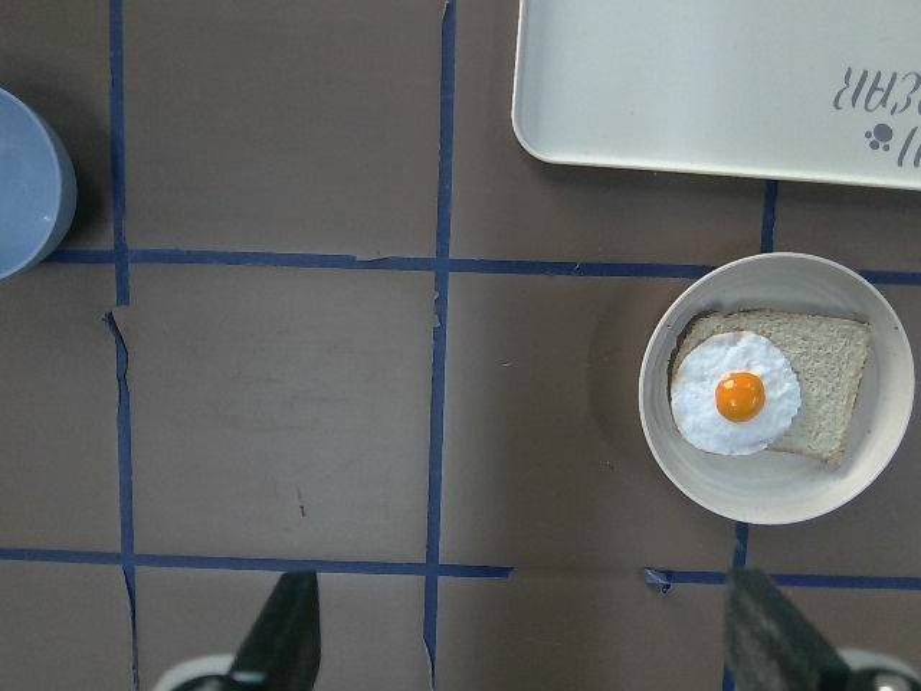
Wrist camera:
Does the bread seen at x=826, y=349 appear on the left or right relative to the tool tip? right
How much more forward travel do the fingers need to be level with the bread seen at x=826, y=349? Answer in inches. 12.9
